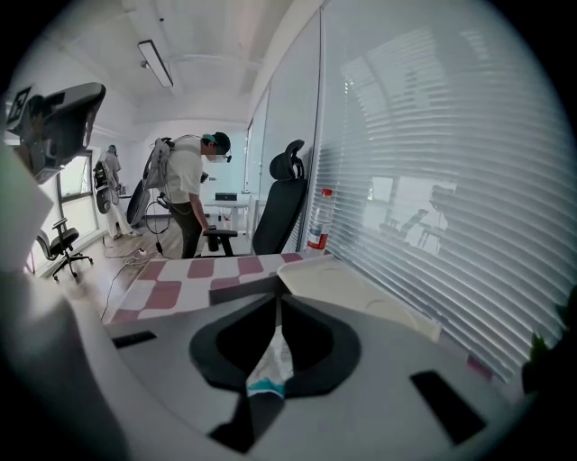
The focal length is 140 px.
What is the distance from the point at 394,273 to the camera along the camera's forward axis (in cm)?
31.9

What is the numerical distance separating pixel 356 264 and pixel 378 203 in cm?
22.2

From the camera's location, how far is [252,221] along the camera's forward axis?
44.61 inches

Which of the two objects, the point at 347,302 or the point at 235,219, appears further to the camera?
the point at 235,219

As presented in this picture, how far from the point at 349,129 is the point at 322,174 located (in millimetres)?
228

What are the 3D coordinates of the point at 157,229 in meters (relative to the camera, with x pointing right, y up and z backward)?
(-2.712, 0.018, -2.280)

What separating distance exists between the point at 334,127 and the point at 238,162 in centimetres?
333.4

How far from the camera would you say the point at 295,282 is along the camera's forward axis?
8.49 inches

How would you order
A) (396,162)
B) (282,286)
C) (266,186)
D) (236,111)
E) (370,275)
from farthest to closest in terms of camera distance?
(236,111)
(266,186)
(370,275)
(396,162)
(282,286)

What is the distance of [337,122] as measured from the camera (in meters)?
0.451

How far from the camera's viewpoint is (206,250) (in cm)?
103.8

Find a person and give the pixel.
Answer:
(190,194)

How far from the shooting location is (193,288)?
0.829 feet

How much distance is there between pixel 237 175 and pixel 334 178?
3352 mm

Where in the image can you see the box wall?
[242,287]

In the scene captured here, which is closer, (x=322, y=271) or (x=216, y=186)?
(x=322, y=271)

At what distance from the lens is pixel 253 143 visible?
2.080m

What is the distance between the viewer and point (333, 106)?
451mm

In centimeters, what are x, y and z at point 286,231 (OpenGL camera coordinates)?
(0.5, -0.7, -51.8)
